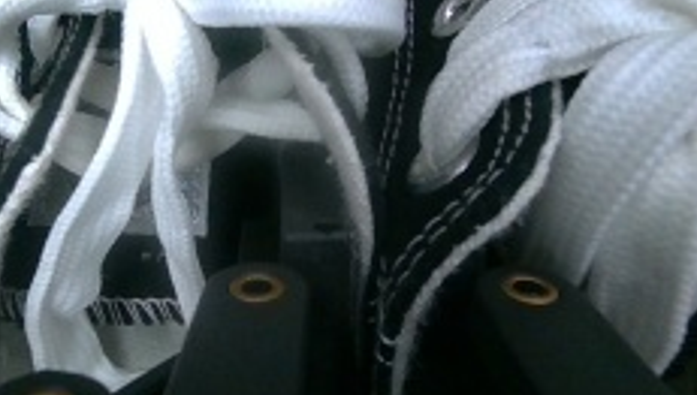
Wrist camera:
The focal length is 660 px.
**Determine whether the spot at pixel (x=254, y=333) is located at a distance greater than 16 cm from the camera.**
no

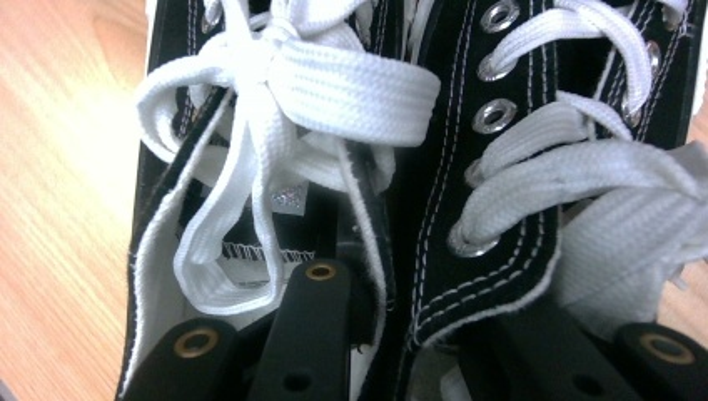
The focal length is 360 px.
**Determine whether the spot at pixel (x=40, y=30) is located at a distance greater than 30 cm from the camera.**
no

